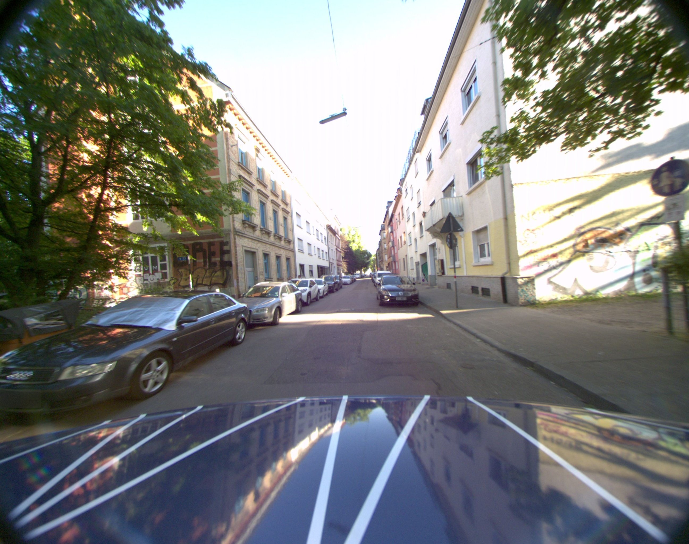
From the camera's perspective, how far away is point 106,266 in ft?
28.1

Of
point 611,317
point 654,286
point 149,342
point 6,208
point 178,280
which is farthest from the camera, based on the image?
point 178,280

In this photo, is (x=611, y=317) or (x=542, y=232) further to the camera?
(x=542, y=232)

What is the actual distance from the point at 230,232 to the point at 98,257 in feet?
17.3

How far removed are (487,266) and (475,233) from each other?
6.56ft

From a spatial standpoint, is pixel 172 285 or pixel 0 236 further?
pixel 172 285

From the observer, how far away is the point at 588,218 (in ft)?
24.6

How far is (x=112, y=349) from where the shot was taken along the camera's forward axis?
343cm

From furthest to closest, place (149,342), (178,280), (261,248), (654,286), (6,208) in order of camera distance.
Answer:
1. (261,248)
2. (178,280)
3. (6,208)
4. (654,286)
5. (149,342)

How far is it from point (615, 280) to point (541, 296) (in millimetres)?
2219

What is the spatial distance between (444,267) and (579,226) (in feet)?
26.4

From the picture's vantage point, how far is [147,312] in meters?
4.34

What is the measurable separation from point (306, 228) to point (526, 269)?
24.2 meters

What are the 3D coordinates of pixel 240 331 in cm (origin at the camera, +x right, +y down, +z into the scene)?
(-272, 148, 628)

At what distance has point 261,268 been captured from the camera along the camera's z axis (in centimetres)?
1607

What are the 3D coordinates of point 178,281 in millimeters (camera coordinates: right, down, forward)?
(-9115, 393, 13188)

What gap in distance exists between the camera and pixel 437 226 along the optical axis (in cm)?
1361

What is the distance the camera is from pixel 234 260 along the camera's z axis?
43.1 ft

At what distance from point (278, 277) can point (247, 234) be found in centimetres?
574

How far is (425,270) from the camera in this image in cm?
2269

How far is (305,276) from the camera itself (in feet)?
89.1

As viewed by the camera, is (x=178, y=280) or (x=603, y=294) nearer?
(x=603, y=294)

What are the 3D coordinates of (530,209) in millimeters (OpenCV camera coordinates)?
(5858, -2048, 7678)
